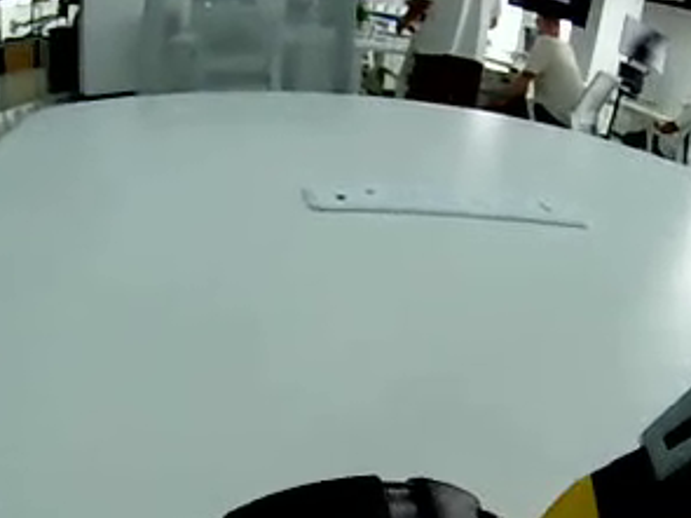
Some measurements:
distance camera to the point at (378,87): 398.2 cm
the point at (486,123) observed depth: 90.9 cm
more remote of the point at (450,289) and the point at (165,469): The point at (450,289)
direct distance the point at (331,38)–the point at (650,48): 403.3 cm
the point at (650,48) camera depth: 359.6 cm
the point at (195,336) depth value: 25.9 cm
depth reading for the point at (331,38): 100.9 cm
